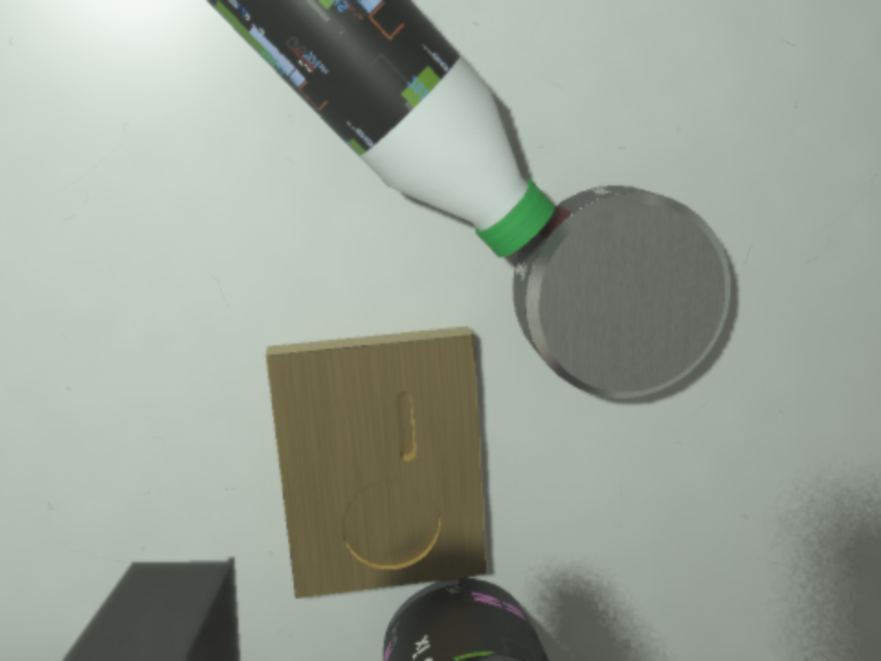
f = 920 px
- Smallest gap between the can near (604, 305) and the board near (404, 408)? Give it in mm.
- 21 millimetres
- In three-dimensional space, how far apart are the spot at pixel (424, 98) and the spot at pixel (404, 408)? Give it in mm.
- 138 millimetres
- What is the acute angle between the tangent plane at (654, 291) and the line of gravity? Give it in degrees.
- 90 degrees
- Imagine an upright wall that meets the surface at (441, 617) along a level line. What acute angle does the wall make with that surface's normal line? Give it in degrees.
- 89 degrees
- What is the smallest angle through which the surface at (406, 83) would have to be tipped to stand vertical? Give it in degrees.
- 83 degrees
